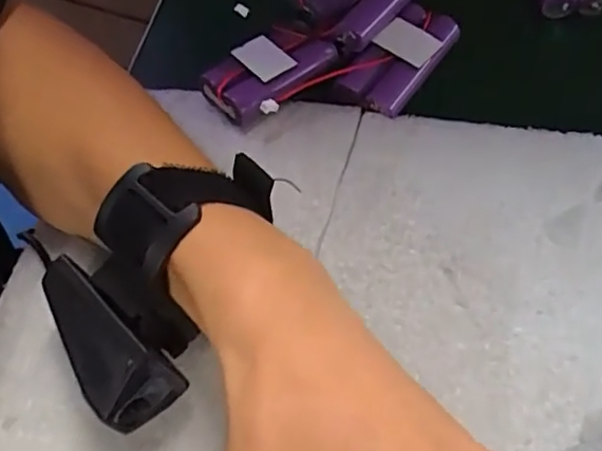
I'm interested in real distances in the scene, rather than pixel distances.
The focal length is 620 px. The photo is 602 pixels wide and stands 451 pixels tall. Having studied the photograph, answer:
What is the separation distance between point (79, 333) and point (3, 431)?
0.06m

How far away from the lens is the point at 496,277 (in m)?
0.26

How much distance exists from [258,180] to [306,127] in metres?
0.08

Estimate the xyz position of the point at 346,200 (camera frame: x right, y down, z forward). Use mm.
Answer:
(21, -12, 284)

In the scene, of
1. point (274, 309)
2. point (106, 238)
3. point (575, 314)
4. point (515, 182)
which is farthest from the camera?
point (515, 182)

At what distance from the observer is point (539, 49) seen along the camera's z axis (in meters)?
0.35

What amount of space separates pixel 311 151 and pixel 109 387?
0.14 meters

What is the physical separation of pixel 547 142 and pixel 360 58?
0.10 m

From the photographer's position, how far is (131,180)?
216mm

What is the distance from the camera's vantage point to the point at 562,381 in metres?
0.24

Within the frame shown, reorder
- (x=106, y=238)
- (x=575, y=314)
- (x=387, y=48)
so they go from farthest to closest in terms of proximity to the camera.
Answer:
(x=387, y=48) → (x=575, y=314) → (x=106, y=238)

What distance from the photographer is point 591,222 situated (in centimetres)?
26.7

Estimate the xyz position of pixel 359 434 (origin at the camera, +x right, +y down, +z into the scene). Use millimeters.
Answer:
(16, 56, 172)

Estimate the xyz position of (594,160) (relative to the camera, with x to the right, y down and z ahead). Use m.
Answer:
(0.132, -0.030, 0.277)

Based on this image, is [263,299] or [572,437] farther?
[572,437]

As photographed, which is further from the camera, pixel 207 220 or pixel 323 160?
pixel 323 160

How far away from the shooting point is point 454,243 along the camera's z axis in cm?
26.8

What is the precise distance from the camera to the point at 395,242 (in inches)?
10.69

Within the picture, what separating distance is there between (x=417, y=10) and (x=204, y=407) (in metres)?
0.23

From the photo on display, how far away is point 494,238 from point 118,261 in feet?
0.51

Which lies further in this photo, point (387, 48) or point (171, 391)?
point (387, 48)

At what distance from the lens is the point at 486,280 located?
259 mm

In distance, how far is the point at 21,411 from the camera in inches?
9.99
